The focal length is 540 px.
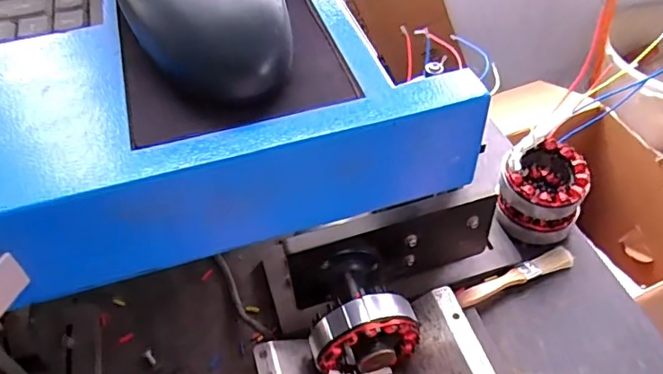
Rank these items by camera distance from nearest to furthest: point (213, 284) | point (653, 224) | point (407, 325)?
point (407, 325), point (213, 284), point (653, 224)

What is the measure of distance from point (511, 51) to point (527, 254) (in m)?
0.968

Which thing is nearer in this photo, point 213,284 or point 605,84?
point 213,284

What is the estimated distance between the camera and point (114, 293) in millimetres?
565

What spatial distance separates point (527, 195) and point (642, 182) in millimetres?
710

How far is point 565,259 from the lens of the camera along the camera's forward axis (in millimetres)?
565

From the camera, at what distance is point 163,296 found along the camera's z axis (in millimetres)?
560

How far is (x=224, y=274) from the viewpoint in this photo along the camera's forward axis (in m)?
0.575

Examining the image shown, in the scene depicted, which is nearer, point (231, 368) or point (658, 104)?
point (231, 368)

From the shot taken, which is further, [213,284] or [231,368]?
[213,284]

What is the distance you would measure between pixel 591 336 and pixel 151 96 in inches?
18.89

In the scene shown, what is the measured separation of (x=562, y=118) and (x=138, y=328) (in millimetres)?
481

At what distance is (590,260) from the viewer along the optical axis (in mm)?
567

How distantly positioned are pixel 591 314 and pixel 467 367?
0.176m

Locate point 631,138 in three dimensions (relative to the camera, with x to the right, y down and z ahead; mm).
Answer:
(609, -98, 1088)

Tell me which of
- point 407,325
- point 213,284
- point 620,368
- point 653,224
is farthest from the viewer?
point 653,224

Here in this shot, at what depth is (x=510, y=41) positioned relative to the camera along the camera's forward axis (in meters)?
1.405

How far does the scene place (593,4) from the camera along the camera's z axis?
1341mm

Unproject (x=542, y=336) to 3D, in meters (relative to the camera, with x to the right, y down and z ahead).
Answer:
(0.203, 0.144, 0.517)

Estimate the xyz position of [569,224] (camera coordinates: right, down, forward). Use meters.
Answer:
(0.254, 0.040, 0.573)

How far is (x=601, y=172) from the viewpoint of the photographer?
46.63 inches

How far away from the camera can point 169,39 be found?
0.190 m

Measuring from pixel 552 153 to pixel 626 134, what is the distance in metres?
0.637
